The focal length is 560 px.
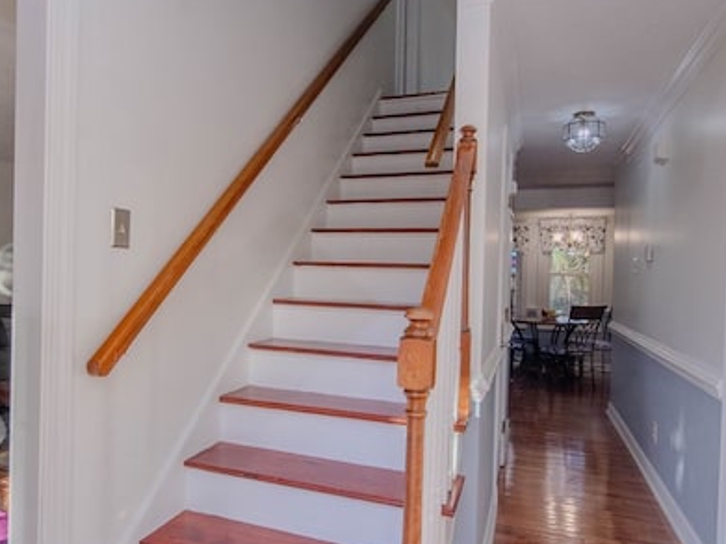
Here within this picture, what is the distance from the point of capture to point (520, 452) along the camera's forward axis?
14.2 feet

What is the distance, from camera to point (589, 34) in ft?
9.04

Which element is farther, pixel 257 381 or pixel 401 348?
pixel 257 381

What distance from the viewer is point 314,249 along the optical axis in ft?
10.0

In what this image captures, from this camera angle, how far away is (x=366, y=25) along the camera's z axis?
3.83 metres

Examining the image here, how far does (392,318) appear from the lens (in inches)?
96.7

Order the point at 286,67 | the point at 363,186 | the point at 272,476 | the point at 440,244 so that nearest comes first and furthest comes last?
the point at 440,244, the point at 272,476, the point at 286,67, the point at 363,186

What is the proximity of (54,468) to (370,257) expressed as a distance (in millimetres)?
1866

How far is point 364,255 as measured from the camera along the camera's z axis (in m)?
2.98

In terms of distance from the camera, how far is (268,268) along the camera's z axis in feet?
8.61

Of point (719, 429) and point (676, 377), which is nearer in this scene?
point (719, 429)

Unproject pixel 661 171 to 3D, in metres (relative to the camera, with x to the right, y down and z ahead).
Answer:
(1.95, -0.66, 3.87)

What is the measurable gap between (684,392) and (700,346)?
1.35 ft

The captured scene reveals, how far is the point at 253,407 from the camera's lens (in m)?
2.16

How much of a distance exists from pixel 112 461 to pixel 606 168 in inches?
236

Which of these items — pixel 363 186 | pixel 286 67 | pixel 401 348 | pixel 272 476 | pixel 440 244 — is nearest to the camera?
pixel 401 348

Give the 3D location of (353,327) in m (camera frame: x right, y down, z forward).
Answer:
(-0.05, 0.25, 2.53)

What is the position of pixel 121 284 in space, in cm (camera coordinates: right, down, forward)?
(-75, 4, 167)

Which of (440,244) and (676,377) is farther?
(676,377)

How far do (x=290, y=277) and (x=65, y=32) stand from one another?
5.25 ft

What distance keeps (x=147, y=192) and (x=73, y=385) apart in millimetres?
657

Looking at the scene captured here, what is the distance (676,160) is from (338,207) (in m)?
2.02

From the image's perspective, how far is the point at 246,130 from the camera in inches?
96.2
